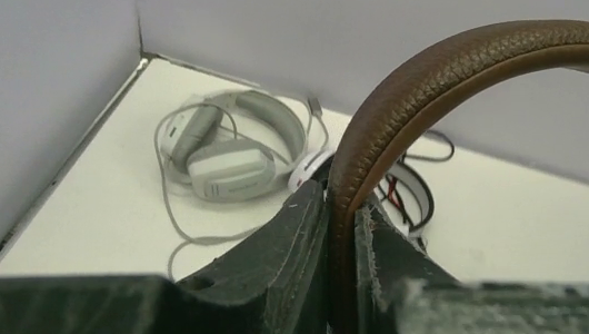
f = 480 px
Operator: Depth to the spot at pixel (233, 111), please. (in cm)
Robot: It's 77.5 centimetres away.
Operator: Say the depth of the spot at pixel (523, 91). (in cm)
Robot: The depth is 70.3 centimetres.
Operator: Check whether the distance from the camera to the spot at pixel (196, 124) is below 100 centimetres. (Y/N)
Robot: Y
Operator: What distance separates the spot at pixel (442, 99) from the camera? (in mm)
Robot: Somewhere near 115 millimetres.
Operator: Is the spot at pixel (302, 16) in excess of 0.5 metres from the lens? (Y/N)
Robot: Y
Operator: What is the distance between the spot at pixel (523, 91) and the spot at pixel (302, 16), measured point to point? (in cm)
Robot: 36.1 centimetres or so.
